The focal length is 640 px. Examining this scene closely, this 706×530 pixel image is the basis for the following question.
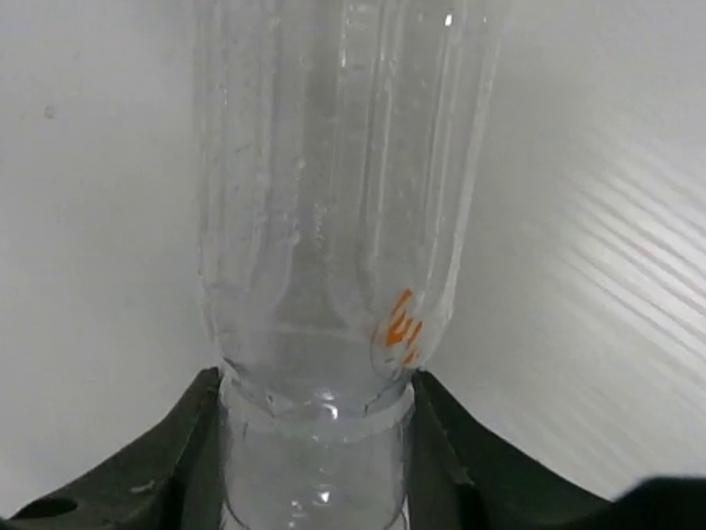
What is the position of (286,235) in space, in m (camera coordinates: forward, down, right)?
(0.186, -0.008, -0.019)

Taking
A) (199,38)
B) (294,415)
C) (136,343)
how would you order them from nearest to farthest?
1. (294,415)
2. (199,38)
3. (136,343)

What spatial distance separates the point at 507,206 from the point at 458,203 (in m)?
0.013

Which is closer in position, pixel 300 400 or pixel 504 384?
pixel 300 400

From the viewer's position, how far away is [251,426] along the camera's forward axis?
144 mm

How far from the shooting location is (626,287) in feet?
0.570

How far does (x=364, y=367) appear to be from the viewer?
14.7cm

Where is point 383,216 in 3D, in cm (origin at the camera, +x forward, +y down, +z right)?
(18.4, -1.4, 0.9)

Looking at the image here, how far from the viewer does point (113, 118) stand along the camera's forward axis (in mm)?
205

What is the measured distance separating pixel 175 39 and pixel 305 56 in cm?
4.8

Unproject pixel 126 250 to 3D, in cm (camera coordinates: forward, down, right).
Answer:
(21.0, -0.5, -7.5)

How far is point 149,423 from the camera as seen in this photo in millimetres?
216

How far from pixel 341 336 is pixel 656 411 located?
9.1cm

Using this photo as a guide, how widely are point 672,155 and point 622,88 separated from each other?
0.022 meters

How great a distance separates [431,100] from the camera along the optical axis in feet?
0.588

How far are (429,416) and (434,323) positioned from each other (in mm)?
75

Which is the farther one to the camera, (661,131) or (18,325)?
(18,325)

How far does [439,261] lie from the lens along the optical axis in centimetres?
18.5

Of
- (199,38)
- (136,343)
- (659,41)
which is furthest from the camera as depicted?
(136,343)

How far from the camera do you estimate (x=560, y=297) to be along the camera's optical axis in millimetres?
178

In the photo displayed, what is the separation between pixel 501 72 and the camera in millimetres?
176

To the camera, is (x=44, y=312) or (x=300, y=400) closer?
(x=300, y=400)

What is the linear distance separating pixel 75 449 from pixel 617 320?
186 millimetres
